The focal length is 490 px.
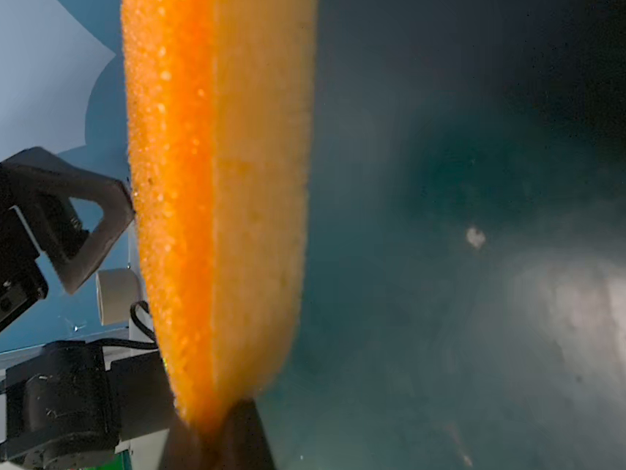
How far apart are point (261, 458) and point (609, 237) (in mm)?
86

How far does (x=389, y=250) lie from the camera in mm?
187

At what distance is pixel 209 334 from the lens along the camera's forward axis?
0.081 metres

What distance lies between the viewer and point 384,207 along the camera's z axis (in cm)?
18.4

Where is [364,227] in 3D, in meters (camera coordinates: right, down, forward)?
(0.017, -0.004, 0.198)

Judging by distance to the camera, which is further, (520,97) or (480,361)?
(480,361)

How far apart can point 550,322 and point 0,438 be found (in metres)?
0.400

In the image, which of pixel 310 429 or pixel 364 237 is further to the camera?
pixel 310 429

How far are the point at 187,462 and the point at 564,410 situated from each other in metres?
0.099

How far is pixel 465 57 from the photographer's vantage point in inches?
5.56

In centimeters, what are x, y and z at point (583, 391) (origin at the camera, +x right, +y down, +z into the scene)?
(5.8, 3.0, 13.7)

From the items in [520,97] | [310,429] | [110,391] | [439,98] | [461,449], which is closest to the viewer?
[520,97]

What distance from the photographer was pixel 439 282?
0.555 feet

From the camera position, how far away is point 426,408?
187 millimetres

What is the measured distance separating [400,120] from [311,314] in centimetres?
10.8

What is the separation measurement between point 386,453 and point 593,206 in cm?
12.4

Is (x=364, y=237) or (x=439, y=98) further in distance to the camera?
(x=364, y=237)

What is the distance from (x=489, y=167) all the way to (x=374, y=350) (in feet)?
0.290

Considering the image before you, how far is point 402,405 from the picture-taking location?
0.652 ft

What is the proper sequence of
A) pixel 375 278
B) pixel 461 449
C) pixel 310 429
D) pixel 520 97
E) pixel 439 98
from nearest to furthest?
1. pixel 520 97
2. pixel 439 98
3. pixel 461 449
4. pixel 375 278
5. pixel 310 429

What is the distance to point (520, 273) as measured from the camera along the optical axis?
14.4cm

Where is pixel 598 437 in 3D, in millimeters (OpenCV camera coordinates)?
(60, 39, 137)

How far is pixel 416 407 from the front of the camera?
192 millimetres
